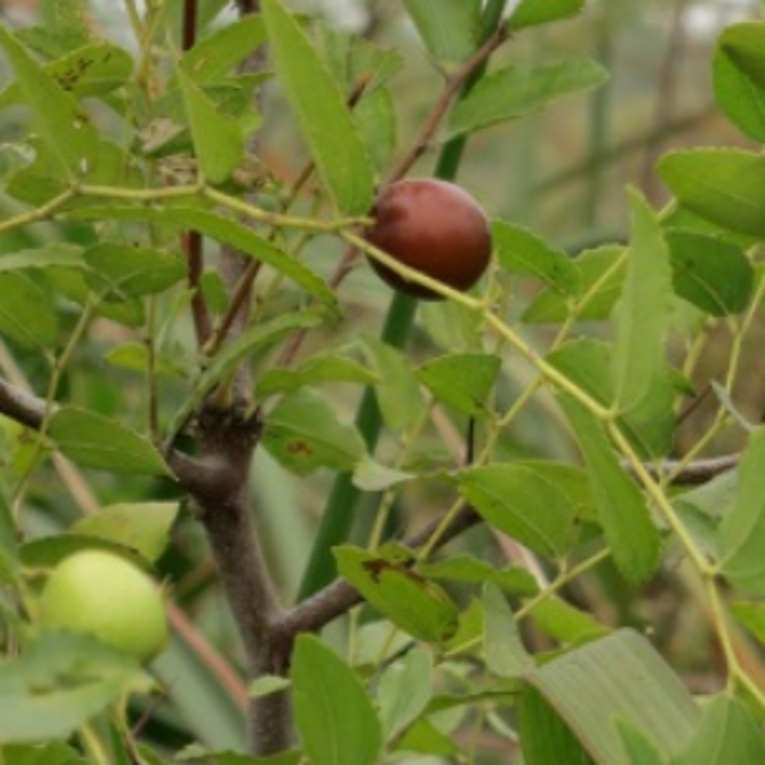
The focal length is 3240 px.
Can you tell if the spot at column 527, row 491 is more than 28 centimetres away from the camera?
Answer: yes
Is the broad leaf blade seen at column 645, row 335 less than 67 centimetres away from where the picture was taken?
Answer: yes
Distance of the thin twig seen at column 408, row 162 from the lens, in centimetres? A rough figure will do. Don't use digits.
Answer: fifty-seven centimetres
Checking: how far is the spot at column 96, row 64 from my camera right now, in centimetres? A rough figure will do. Don't use digits.
Answer: fifty-three centimetres
What's the depth to the green leaf seen at column 225, row 237, in centimetres? A rough figure will do. Don't use digits.
Answer: fifty centimetres
